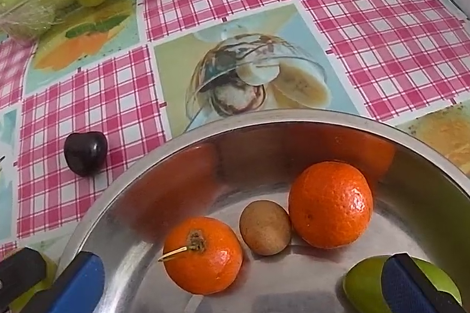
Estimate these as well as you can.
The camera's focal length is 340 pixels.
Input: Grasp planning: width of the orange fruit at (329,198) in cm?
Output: 3.8 cm
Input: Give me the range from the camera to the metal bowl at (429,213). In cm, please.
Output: 14.8 cm
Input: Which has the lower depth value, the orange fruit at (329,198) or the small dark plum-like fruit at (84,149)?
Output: the orange fruit
